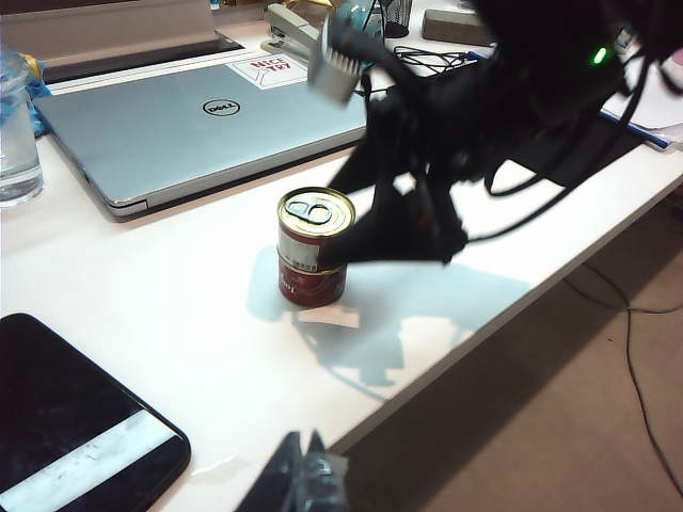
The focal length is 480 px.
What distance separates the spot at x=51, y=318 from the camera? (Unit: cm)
33.6

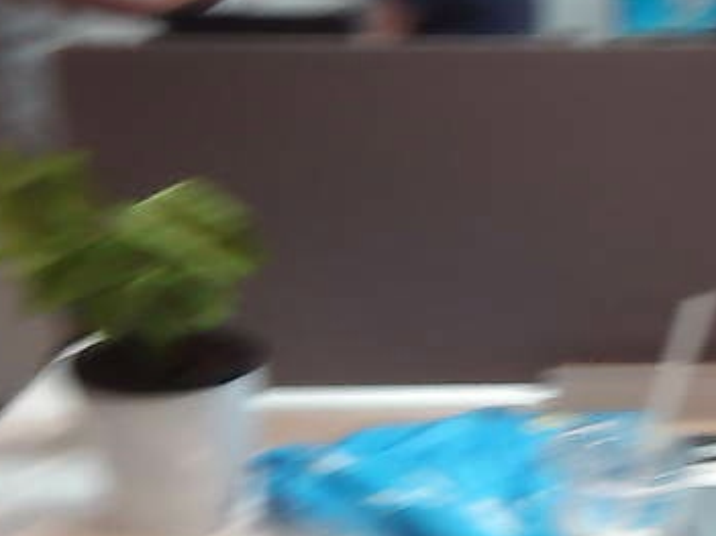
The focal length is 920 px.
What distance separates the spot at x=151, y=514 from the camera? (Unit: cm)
66.5

